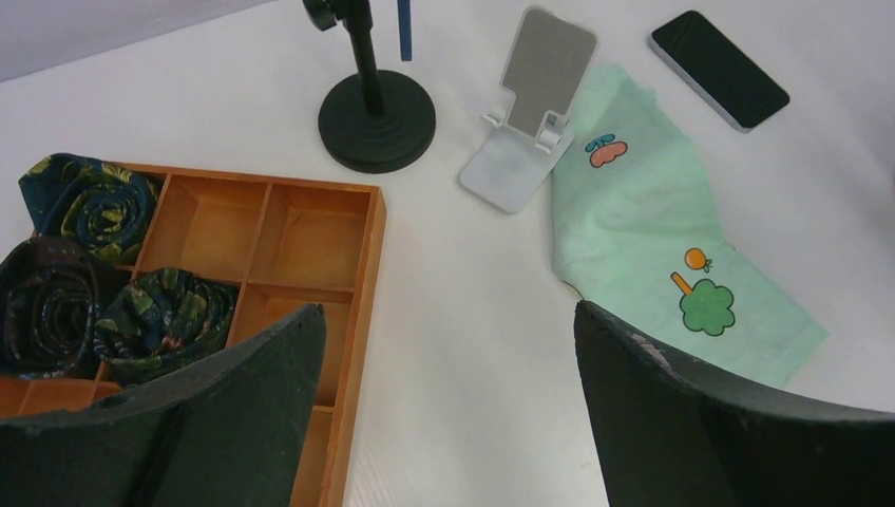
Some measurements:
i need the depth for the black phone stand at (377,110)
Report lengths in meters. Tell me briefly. I'd say 0.418 m.
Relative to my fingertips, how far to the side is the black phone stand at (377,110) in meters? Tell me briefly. Something like 0.067 m to the left.
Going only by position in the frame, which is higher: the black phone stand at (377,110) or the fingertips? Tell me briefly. The black phone stand at (377,110) is higher in the frame.
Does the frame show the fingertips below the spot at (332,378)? No.
